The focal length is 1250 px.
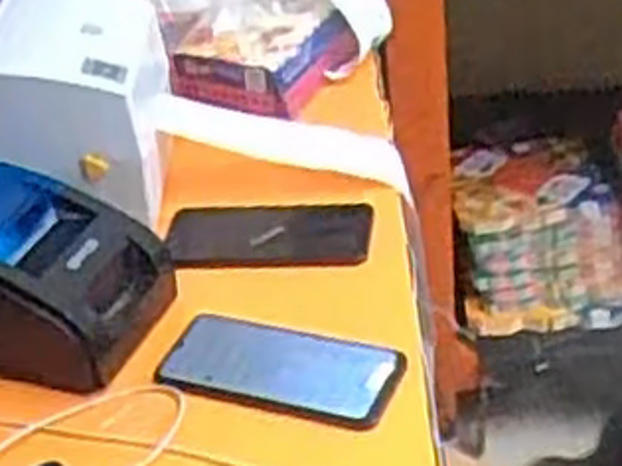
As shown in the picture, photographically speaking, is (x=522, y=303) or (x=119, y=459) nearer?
(x=119, y=459)

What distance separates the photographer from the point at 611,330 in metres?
1.923

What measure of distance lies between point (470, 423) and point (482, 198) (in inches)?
14.45

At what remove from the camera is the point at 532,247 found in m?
1.957

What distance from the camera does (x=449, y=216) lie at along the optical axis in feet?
6.448

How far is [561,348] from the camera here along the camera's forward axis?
191.5cm

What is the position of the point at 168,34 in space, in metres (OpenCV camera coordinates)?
(-0.132, -0.183, 1.179)

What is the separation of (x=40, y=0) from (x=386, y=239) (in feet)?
1.156

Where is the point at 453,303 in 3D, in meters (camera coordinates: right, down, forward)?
(0.215, 0.106, 1.893)

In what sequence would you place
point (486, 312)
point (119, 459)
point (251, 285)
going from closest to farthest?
1. point (119, 459)
2. point (251, 285)
3. point (486, 312)

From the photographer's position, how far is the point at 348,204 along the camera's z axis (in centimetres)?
105.9

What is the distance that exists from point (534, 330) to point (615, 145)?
36.7 cm

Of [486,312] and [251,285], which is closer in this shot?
[251,285]

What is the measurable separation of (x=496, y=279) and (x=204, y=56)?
87.2 cm

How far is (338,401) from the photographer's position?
84.1 cm

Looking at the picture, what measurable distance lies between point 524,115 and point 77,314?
136.2 cm

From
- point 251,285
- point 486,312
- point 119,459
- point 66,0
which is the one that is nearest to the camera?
point 119,459

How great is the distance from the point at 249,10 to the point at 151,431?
1.569 feet

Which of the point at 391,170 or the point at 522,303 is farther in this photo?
the point at 522,303

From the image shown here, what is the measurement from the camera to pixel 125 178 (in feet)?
3.310

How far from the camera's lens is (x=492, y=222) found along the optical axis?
1.972m

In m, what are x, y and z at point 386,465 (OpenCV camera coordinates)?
(0.073, 0.226, 1.209)

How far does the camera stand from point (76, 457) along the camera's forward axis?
82.6 centimetres
